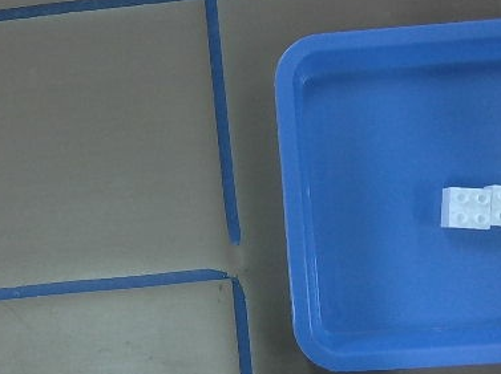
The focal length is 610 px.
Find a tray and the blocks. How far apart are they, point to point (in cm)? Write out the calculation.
Tray: pixel (370, 309), depth ≈ 50.6 cm
Blocks: pixel (489, 207), depth ≈ 48.5 cm
Offset across the image ≈ 12.3 cm
Depth offset = 50.6 − 48.5 = 2.1 cm
Straight-line distance = √(offset across the image² + depth offset²) = √(12.3² + 2.1²) = 12.5 cm
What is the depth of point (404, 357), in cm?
47.4
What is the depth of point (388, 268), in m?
0.507
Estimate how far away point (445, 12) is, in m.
0.513
